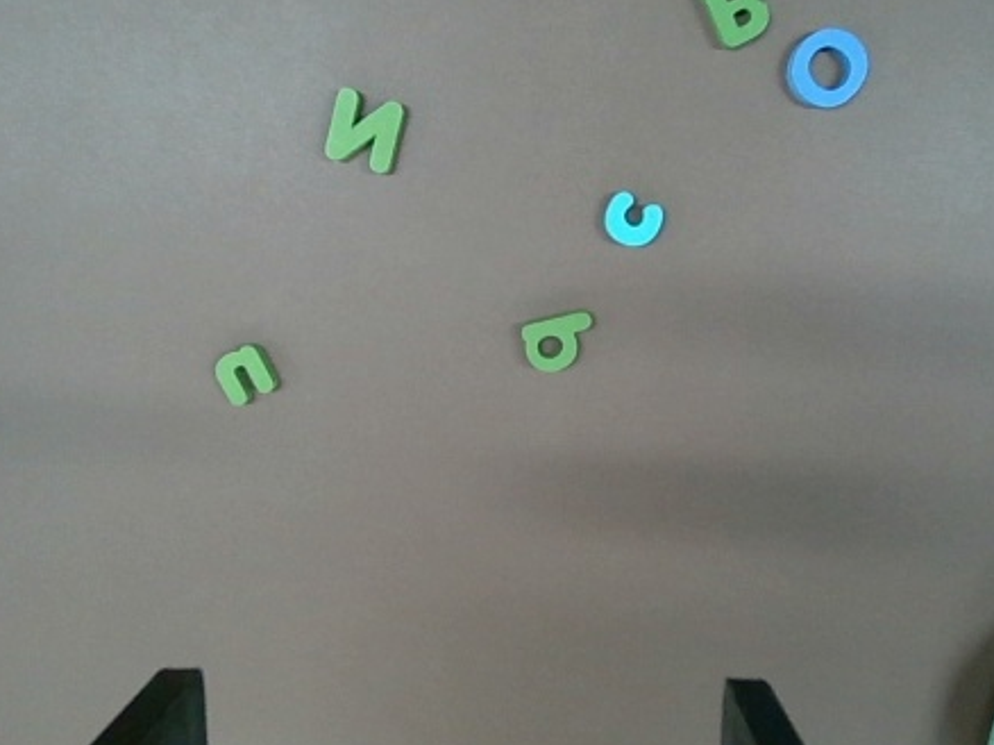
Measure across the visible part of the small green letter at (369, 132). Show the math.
Real size ≈ 3.1 cm
Endpoints: (331, 121), (399, 141)
Apparent size = √((399 - 331)² + (141 - 121)²) = 71 px
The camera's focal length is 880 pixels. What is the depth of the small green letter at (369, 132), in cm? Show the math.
Distance from the camera = focal length · real size / apparent size = 880 · 3.1 / 71 = 38.4 cm
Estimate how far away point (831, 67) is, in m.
0.388
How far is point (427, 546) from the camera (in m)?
0.439
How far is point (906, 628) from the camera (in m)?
0.448
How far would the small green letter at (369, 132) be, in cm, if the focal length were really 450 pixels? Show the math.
Distance from the camera = focal length · real size / apparent size = 450 · 3.1 / 71 = 19.6 cm
